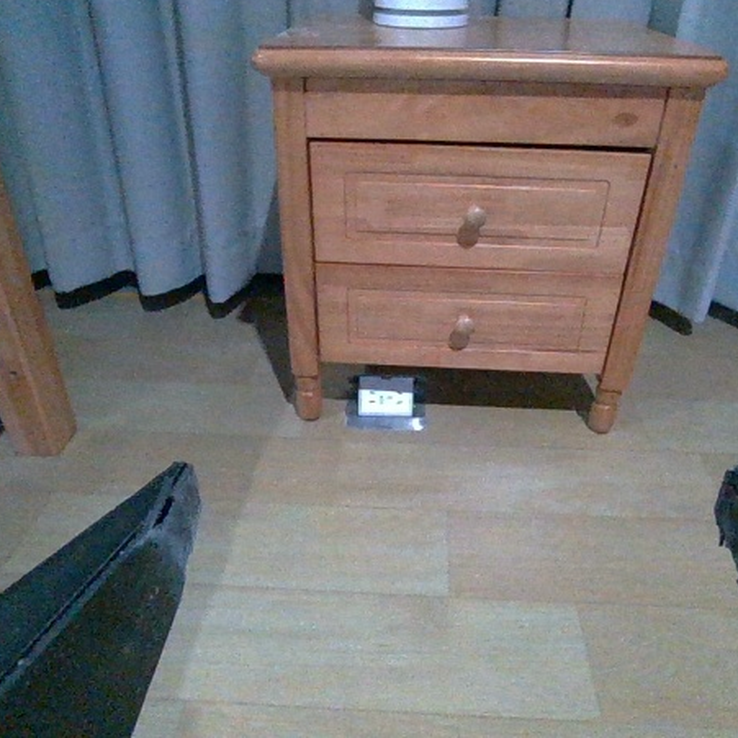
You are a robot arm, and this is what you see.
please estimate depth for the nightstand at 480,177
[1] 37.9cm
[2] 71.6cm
[2] 71.6cm

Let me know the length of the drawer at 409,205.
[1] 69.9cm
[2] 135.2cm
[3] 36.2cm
[3] 36.2cm

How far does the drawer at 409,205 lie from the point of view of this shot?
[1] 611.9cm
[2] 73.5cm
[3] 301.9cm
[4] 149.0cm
[2] 73.5cm

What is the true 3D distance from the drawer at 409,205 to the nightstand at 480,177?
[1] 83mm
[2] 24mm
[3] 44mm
[1] 83mm

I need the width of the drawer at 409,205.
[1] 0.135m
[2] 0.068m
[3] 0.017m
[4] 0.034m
[1] 0.135m

